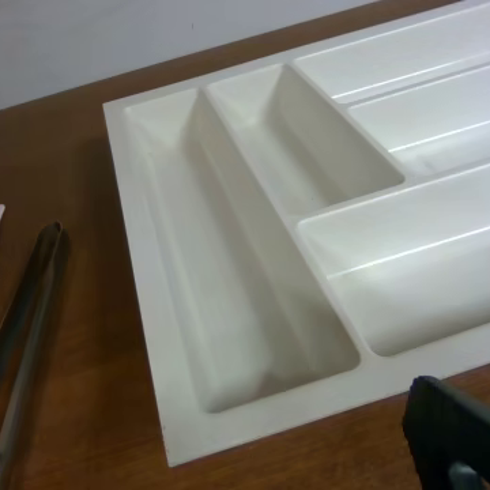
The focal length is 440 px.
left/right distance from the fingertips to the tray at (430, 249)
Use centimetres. Right: 14.7 centimeters.
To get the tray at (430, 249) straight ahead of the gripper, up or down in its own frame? Down.
